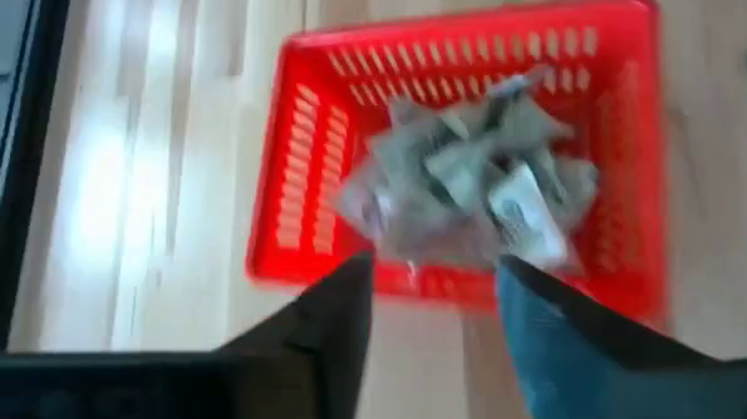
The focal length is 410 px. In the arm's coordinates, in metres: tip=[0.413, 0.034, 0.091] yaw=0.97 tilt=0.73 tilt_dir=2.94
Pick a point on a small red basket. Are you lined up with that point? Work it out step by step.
Small red basket: pixel (301, 163)
Spot straight below the gripper: (471, 290)
Error right in the image ≈ -0.076 m
Error up in the image ≈ 0.061 m
Image right, in the arm's axes = (cos(yaw), sin(yaw)) = (cos(0.97), sin(0.97)) = (0.565, 0.825)
Image up, in the arm's axes = (-sin(yaw), cos(yaw)) = (-0.825, 0.565)
Move = error right × image right + error up × image up = -0.076 × (0.565, 0.825) + 0.061 × (-0.825, 0.565) = (-0.093, -0.028) m
Target = tip + move = (0.413, 0.034) + (-0.093, -0.028) = (0.320, 0.006) m
Length of the move = √((-0.093)² + (-0.028)²) = 0.097 m
Lined up (within 0.02 m)? 0.097 ≥ 0.02, so no
